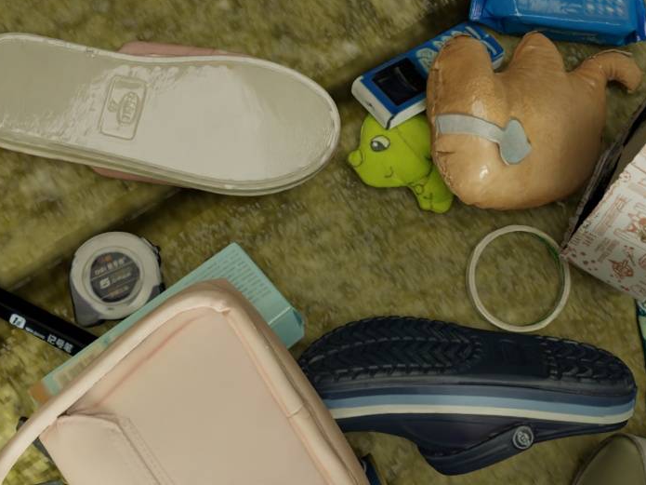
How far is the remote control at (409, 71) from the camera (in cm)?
68.6
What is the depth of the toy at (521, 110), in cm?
68.1
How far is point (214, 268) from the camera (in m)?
0.566
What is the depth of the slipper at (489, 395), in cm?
62.8
